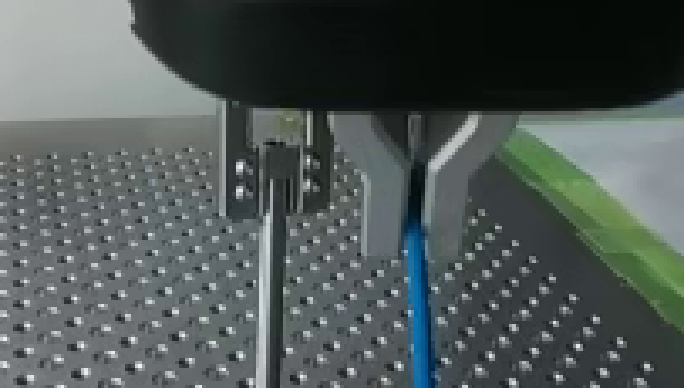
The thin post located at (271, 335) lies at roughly 11.6 inches from the camera.
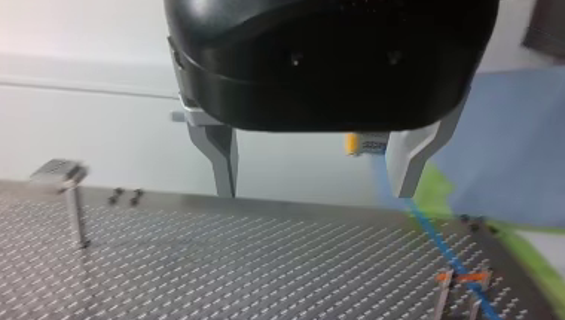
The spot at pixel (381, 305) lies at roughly 19.2 inches from the camera.
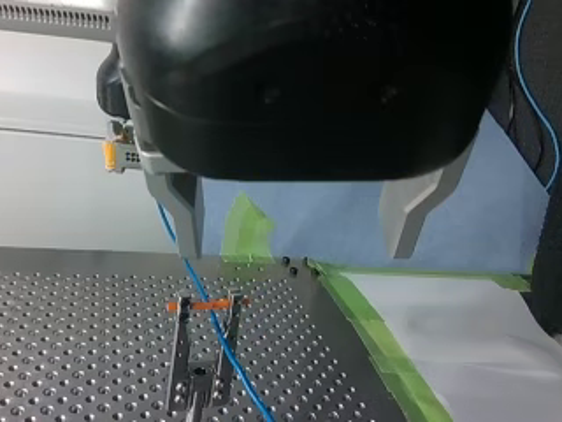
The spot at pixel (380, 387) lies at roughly 18.9 inches from the camera.
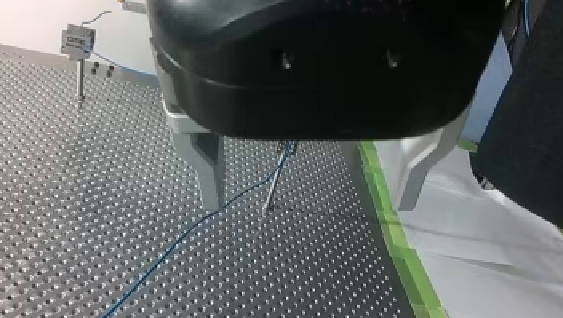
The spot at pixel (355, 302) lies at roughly 25.7 inches from the camera.
